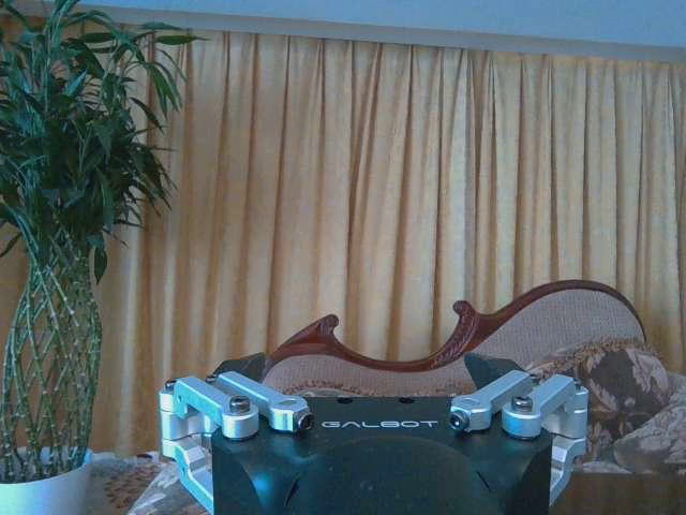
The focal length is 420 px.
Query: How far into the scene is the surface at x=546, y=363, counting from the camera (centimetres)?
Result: Looks like 157.7 centimetres.
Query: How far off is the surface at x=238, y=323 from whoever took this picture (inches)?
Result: The surface at x=238, y=323 sits about 89.1 inches away.
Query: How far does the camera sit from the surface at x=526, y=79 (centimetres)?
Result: It's 240.8 centimetres away.
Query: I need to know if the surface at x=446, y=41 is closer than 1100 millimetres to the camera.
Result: nope
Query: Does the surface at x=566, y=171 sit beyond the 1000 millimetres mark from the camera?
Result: yep
